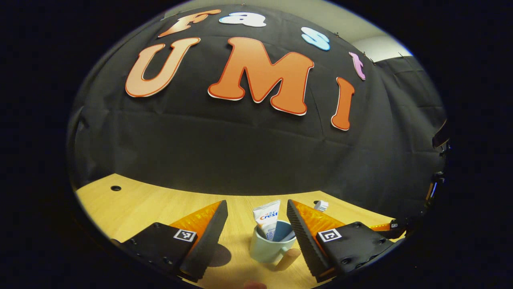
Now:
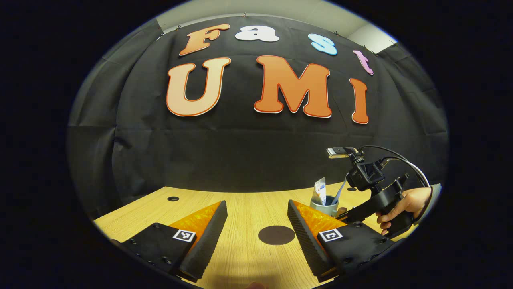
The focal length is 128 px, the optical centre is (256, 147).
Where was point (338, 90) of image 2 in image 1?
[319, 86]
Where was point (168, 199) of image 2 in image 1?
[111, 188]
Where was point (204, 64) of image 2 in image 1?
[173, 44]
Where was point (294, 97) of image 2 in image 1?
[262, 84]
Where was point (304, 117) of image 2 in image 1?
[271, 110]
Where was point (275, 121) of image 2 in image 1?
[234, 112]
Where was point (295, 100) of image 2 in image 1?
[261, 88]
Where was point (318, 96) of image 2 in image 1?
[293, 87]
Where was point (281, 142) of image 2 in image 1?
[234, 137]
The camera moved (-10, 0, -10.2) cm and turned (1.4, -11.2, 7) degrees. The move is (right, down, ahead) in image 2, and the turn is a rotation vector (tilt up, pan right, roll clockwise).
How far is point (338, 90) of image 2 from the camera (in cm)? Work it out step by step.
Same point in image 1: (319, 86)
Lens distortion: too large to triangulate
Depth ≈ 51.4 cm
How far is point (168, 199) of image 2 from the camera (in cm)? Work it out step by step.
Same point in image 1: (111, 188)
Lens distortion: too large to triangulate
Depth ≈ 42.2 cm
